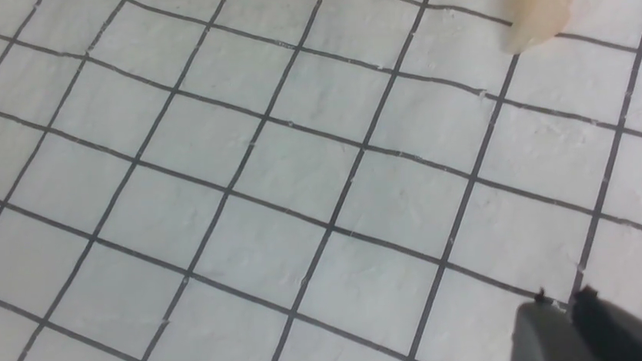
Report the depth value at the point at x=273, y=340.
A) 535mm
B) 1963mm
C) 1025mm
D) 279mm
D
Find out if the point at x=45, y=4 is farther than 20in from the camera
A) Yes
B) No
B
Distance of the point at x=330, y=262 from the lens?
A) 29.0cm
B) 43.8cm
A
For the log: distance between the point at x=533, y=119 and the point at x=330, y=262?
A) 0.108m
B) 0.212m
A
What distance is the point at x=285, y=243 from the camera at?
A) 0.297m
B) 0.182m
A
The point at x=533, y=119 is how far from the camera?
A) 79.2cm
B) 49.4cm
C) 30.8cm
C
